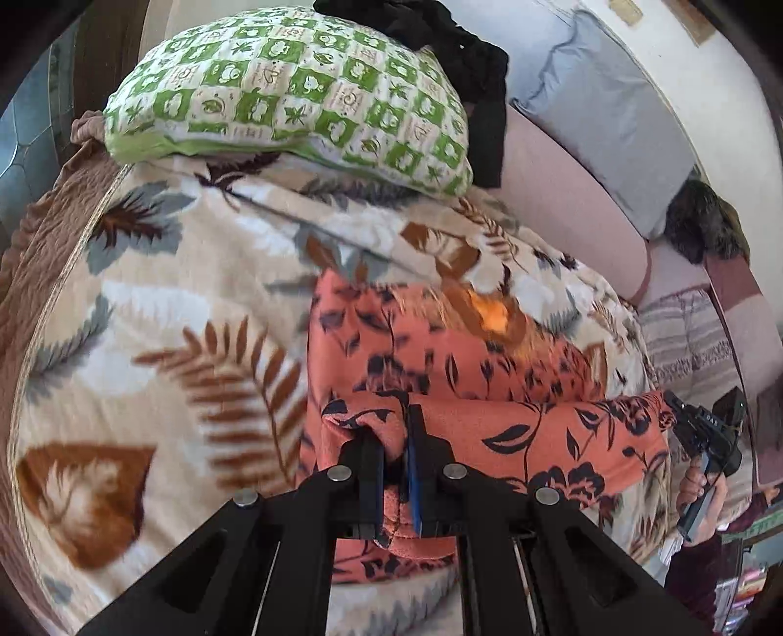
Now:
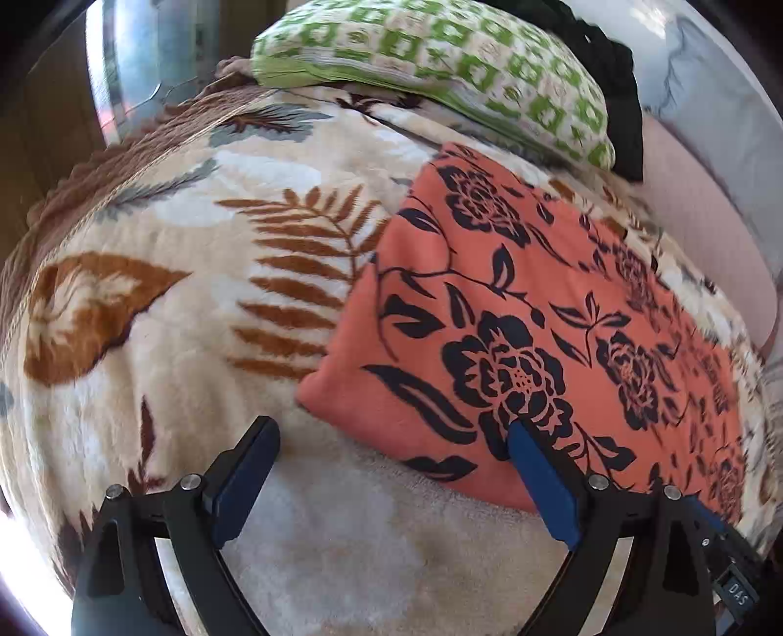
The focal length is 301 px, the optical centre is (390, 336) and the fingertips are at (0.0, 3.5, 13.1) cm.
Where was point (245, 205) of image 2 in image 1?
[159, 359]
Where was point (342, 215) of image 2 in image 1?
[240, 352]
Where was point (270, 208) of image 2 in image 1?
[181, 358]
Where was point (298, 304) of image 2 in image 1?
[247, 449]
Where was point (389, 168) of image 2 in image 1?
[261, 273]
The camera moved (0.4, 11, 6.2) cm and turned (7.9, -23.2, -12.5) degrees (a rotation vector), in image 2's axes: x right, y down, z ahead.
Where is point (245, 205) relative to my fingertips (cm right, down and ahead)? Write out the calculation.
Match in image 1: (159, 359)
Lens distortion: too large to triangulate
Depth by eye ≈ 18.2 cm
Right of the camera ≈ -10.3 cm
Down from the camera ≈ -9.3 cm
From the fingertips = (right, down, depth) − fingertips = (-10.3, -9.3, 18.2) − (0.0, 3.5, 13.1) = (-10.3, -12.8, 5.1) cm
Between the fingers? no
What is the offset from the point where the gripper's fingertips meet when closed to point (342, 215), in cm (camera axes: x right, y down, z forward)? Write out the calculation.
Match in image 1: (240, 352)
Lens distortion: small
Corrected for the turn = (240, 352) rotated by (-7.9, 23.2, 12.5) degrees = (367, 373)
Shift in y = 373 − 215 = 158 px
Pixels from centre = 373 − 336 = 37 px
Depth = (focal length × move down − pixels from centre × move ahead) / shift = (301 × 11 − 37 × 6.2) / 158 = (3311 − 229.4) / 158 = 3081.6 / 158 = 19.5 cm
Right of the camera ≈ -3.3 cm
Down from the camera ≈ -8.3 cm
From the fingertips = (right, down, depth) − fingertips = (-3.3, -8.3, 19.5) − (0.0, 3.5, 13.1) = (-3.3, -11.8, 6.4) cm
Between the fingers? no
